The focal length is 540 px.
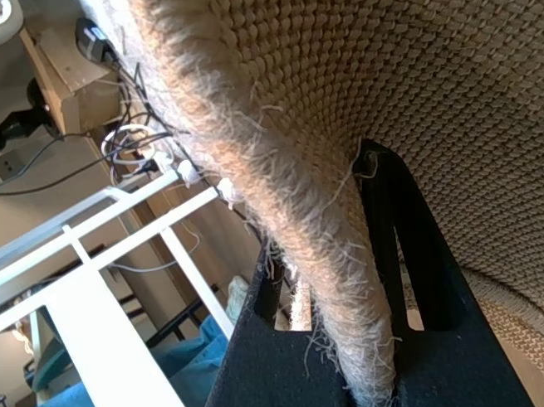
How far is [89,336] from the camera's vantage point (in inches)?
47.10

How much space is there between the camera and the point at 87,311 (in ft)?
4.027

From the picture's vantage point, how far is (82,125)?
4.583 ft

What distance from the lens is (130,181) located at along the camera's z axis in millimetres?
1364
